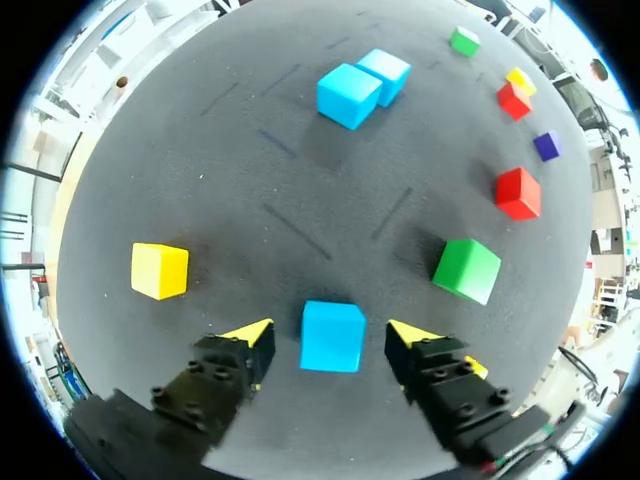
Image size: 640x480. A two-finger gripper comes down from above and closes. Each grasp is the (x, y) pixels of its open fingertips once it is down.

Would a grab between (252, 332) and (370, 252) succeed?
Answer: No

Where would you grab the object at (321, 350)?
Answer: [[284, 323], [374, 327]]

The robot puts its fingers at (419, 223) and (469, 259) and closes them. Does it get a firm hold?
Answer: No

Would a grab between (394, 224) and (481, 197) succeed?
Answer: No

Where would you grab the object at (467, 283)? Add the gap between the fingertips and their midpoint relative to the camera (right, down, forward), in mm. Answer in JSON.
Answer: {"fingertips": [[425, 277], [471, 304]], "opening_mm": 46, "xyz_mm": [78, 30, 117]}

